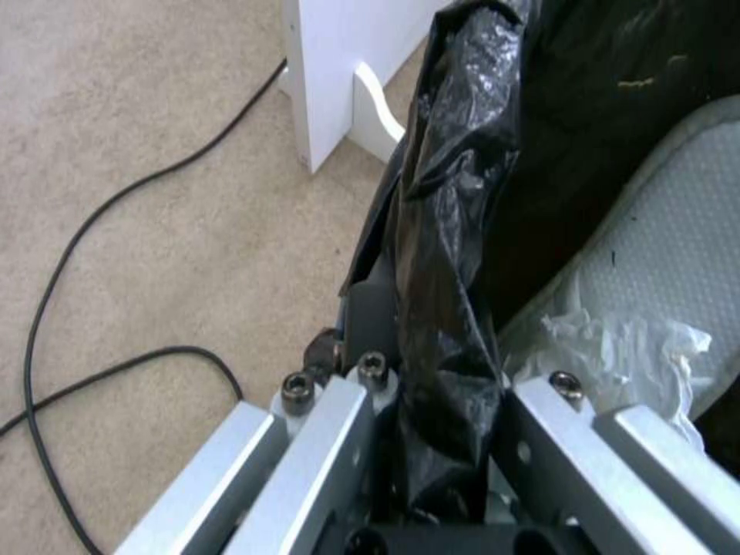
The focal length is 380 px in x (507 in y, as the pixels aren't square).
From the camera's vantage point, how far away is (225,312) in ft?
1.698

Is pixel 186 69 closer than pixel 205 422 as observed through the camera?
No

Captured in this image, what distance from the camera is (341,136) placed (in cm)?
60.8

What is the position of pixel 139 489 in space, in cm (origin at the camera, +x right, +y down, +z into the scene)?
(-26.1, 18.2, 43.2)

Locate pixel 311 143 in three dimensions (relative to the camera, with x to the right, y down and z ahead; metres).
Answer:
(-0.080, -0.142, 0.541)

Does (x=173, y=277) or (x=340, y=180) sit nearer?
(x=173, y=277)

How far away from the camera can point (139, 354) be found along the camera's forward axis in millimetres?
489

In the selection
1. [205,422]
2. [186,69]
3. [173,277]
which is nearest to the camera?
[205,422]

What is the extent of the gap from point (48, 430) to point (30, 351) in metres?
0.085

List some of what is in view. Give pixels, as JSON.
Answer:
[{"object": "liner", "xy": [447, 231]}]

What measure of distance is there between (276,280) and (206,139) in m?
0.238

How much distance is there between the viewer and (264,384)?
1.591 ft

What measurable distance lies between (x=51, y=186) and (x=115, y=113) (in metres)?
0.132

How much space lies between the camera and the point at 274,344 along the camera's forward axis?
1.657 feet

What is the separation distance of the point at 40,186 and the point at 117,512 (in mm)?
399

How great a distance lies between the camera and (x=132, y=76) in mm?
668

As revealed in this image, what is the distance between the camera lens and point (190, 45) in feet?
2.323

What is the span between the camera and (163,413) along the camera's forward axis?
0.464 meters
